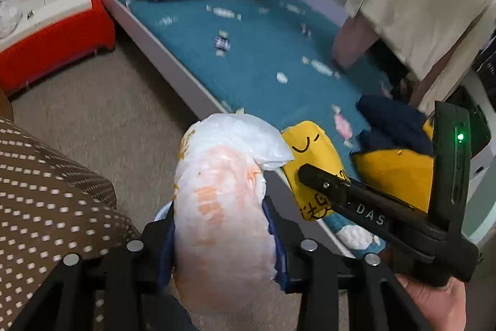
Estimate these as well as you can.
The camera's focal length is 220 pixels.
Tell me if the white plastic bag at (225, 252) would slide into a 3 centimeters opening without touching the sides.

No

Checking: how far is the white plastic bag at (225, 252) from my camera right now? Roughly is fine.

8 centimeters

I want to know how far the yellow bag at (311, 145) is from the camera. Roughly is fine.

20 centimeters

